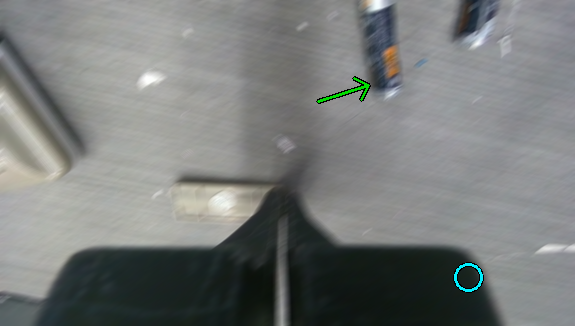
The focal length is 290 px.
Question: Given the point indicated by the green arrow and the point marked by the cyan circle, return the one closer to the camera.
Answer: the point marked by the cyan circle

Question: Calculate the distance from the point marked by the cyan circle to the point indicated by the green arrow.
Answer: 10.1 cm

